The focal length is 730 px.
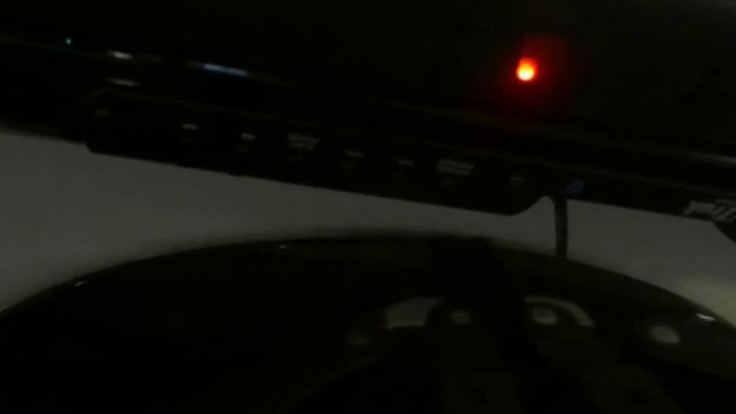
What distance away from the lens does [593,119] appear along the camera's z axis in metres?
0.188

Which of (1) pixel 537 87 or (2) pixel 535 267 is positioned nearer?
(1) pixel 537 87

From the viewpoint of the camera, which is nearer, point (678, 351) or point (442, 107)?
point (678, 351)

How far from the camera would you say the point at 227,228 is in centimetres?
28.5

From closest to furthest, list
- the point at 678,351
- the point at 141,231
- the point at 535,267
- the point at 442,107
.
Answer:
the point at 678,351, the point at 442,107, the point at 141,231, the point at 535,267

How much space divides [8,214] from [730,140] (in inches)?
9.51

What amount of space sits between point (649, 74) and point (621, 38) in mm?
12

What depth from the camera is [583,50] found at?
19.3 cm

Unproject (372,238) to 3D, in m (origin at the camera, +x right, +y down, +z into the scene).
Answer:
(0.002, 0.013, 0.297)

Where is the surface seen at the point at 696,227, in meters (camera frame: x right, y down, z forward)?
(0.138, 0.008, 0.315)

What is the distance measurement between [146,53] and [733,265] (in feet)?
0.908

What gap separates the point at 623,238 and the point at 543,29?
149 mm

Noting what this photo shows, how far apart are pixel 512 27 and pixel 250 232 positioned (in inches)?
5.54

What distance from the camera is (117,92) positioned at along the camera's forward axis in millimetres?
159

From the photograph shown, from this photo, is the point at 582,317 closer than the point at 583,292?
Yes

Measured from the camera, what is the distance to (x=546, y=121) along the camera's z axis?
0.184m

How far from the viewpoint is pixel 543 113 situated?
0.604ft

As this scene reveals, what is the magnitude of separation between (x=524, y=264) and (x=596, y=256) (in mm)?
32

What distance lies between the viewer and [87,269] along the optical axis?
0.285 metres

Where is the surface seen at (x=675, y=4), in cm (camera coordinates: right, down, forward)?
(8.7, -5.8, 21.1)

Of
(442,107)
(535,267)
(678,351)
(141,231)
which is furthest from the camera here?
(535,267)

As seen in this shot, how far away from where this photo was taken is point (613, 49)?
7.74 inches

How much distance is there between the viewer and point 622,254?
0.318 metres
